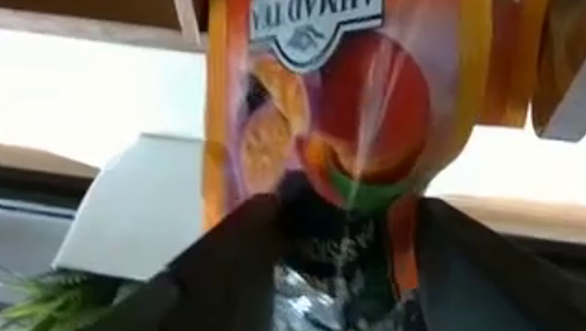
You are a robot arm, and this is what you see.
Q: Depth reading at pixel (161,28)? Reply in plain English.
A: Maybe 135 millimetres.
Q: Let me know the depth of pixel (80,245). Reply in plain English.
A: 237 millimetres or so.
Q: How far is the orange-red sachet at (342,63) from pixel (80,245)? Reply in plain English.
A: About 174 millimetres apart.
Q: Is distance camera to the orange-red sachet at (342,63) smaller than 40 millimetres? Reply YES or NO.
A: NO
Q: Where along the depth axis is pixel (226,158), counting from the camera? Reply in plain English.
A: The camera is 116 millimetres from pixel (226,158).
